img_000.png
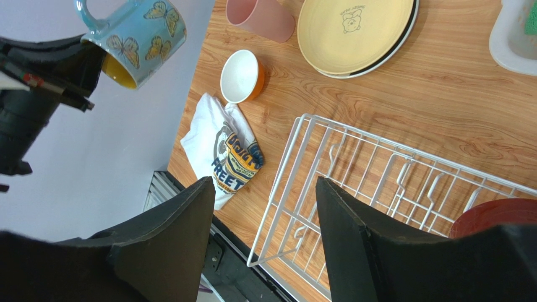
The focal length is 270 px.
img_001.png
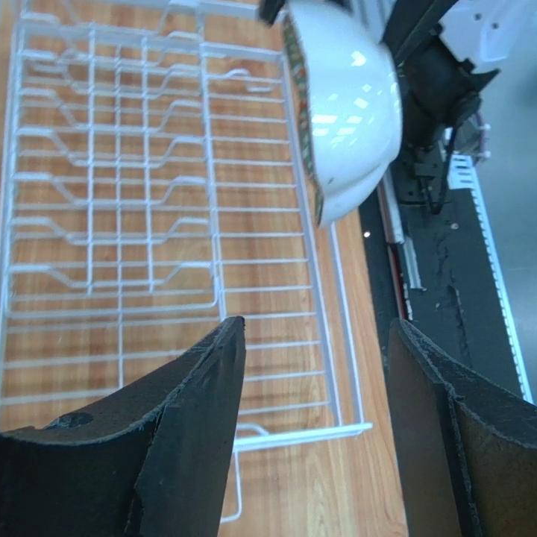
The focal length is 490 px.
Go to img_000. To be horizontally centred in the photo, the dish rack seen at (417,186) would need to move left.
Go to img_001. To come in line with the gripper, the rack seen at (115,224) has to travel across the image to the right.
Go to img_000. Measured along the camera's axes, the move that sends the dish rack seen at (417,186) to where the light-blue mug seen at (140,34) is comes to 383 millimeters left, 200 millimeters up and 55 millimeters back.
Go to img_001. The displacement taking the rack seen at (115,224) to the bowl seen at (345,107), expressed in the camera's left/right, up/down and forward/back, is 205 millimeters right, 15 millimeters up and 281 millimeters back.
